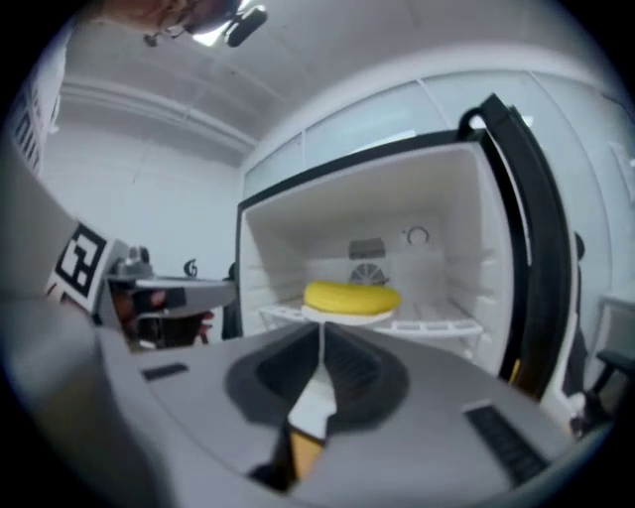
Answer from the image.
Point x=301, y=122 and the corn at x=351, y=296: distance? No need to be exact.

Close to 1708 millimetres.

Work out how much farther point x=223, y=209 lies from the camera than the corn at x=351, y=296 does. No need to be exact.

It's 1548 millimetres deeper.

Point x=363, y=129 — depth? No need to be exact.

Looks like 839 millimetres.

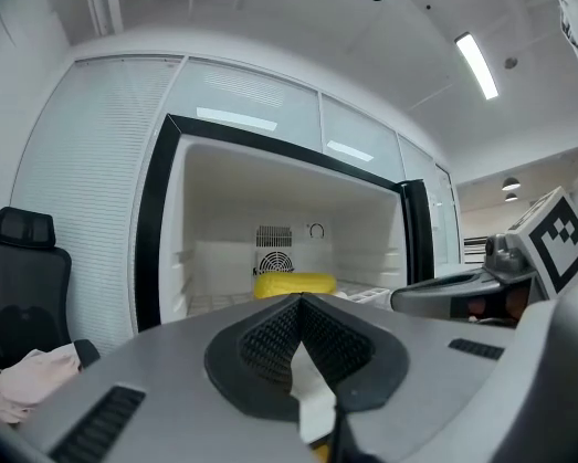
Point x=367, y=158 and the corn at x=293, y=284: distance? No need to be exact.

Close to 1364 millimetres.

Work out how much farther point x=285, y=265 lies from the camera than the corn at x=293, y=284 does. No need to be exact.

It's 156 millimetres deeper.

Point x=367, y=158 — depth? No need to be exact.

Looks like 1218 millimetres.

